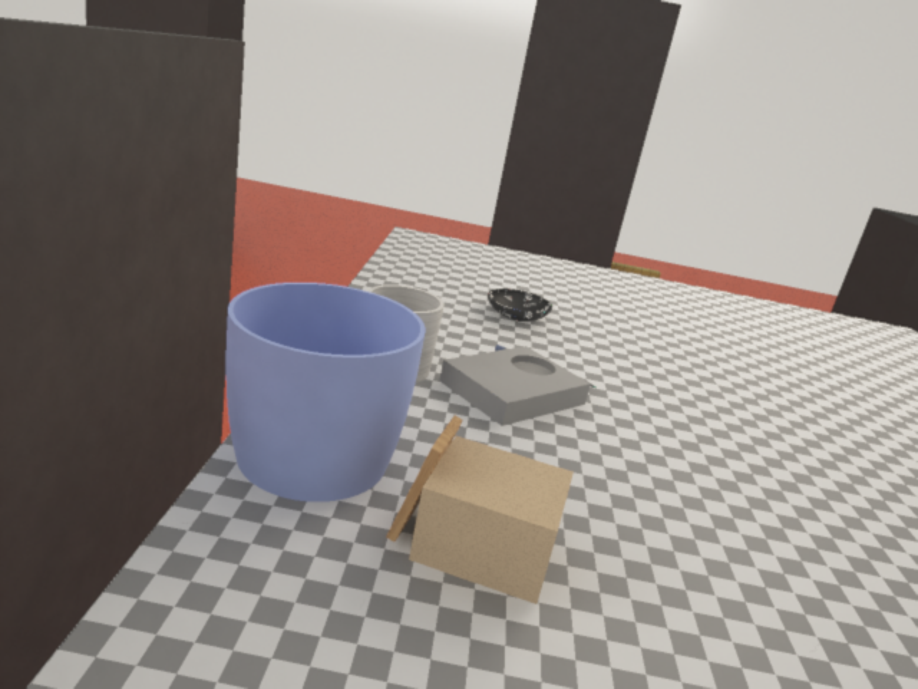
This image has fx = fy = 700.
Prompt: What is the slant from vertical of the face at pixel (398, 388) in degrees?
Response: 2

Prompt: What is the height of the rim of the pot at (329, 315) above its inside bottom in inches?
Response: 4.4

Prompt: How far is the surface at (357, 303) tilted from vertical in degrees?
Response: 0

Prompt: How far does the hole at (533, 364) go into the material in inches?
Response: 0.3

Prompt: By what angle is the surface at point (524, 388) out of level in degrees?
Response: 0

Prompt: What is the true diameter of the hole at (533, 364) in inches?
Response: 1.8

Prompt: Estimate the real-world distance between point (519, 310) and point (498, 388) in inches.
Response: 9.3

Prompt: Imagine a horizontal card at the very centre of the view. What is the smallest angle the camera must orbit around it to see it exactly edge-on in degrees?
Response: 22

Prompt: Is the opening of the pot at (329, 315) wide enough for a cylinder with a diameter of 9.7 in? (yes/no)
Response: No

